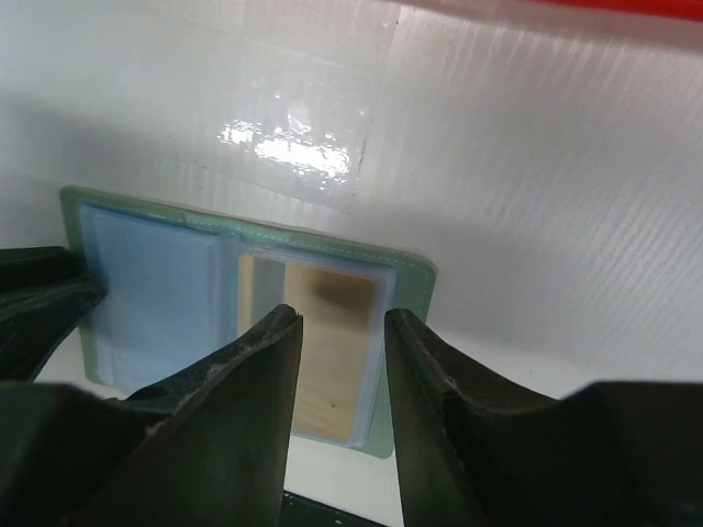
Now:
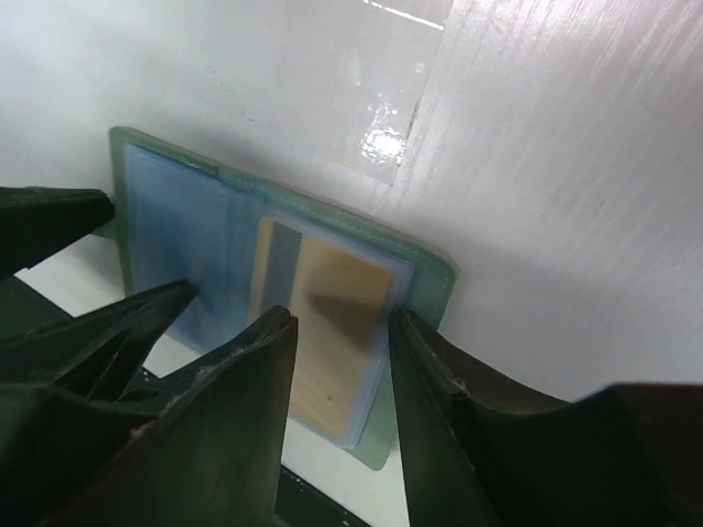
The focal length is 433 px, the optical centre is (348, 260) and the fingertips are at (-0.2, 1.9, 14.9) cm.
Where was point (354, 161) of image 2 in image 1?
[316, 193]
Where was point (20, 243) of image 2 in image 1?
out of view
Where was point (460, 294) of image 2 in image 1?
[440, 290]
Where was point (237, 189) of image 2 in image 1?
[211, 233]
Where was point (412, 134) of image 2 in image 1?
[364, 166]
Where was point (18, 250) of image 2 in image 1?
out of view
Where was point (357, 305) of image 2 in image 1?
[348, 315]
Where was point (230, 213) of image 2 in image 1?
[208, 257]
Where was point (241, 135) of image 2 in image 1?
[195, 182]
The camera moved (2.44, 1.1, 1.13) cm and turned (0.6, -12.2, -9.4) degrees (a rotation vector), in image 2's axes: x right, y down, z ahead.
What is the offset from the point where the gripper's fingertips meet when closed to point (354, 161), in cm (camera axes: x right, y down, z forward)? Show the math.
Match in image 1: (316, 193)
Lens distortion: small
Corrected for the turn = (316, 193) rotated by (-0.6, 12.2, 9.4) degrees = (419, 200)
Disparity in x = 419 - 354 = 65 px
Pixels from centre = 419 - 348 = 71 px
Depth = (focal length * move right - pixels from centre * move ahead) / disparity = (433 * 2.44 - 71 * 1.13) / 65 = (1056.52 - 80.23) / 65 = 976.29 / 65 = 15.0 cm
Right of the camera = (x - centre x) * depth / focal length = (354 - 348) * 15.0 / 433 = 0.2 cm
Down from the camera = (y - centre y) * depth / focal length = (161 - 260) * 15.0 / 433 = -3.4 cm
From the fingertips = (right, down, depth) - fingertips = (0.2, -3.4, 15.0) - (-0.2, 1.9, 14.9) = (0.4, -5.3, 0.1) cm
Would the fingertips close on that exact spot? no
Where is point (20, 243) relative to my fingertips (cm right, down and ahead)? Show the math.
Match in image 1: out of view, so can't triangulate
Depth: about 18.3 cm
Right of the camera: about -14.1 cm
Down from the camera: about -0.7 cm
From the fingertips = (right, down, depth) - fingertips = (-14.1, -0.7, 18.3) - (-0.2, 1.9, 14.9) = (-13.9, -2.6, 3.4) cm
Would the fingertips close on that exact spot? no
